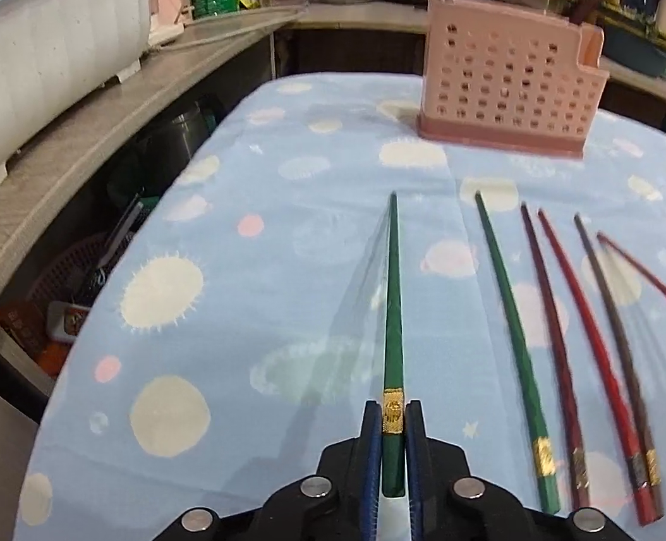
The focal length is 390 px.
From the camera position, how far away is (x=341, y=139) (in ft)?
1.20

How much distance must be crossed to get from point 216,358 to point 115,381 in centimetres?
6.8

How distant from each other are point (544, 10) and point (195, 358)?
3.507 ft

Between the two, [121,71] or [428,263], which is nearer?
[428,263]

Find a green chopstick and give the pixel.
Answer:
[393, 304]

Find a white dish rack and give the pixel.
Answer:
(6, 84)

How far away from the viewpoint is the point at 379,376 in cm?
19.4

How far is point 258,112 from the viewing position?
0.43 meters

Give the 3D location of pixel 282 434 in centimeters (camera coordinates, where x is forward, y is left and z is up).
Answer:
(17.5, 2.6, -7.8)

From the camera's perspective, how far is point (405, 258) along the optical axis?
25.0cm

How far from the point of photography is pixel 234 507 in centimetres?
15.0

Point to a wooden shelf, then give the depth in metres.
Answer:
(75, 166), 0.255 metres

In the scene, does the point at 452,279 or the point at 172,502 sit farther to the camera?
the point at 452,279

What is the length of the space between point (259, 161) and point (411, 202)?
0.15 metres

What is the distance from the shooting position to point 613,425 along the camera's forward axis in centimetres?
15.7

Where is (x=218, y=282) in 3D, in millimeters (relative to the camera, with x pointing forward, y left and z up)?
(245, 74, -7)

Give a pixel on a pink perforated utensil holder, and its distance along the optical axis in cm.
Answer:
[509,77], 30.4 cm

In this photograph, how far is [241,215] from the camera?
290 millimetres

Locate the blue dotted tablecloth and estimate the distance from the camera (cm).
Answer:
[241, 292], 23.8 cm

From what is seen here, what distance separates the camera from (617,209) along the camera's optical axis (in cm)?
28.2

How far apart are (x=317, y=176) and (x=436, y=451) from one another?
0.876ft

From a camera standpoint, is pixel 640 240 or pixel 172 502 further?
pixel 640 240
